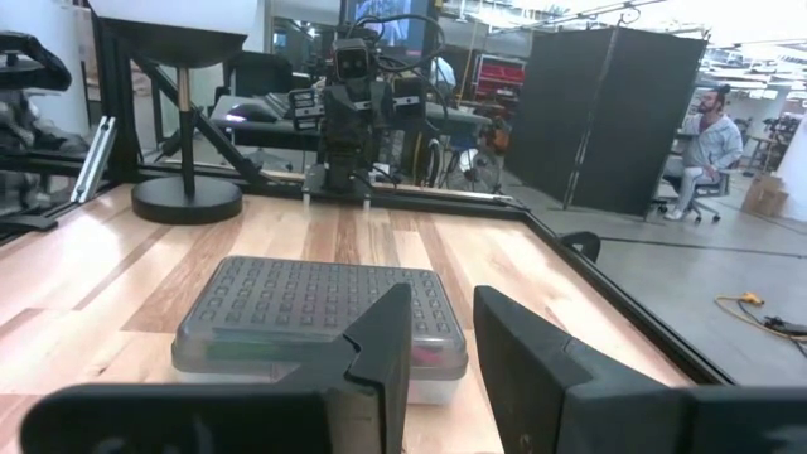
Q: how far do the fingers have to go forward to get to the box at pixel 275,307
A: 0.176 meters.
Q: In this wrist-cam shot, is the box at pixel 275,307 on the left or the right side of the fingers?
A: Left.
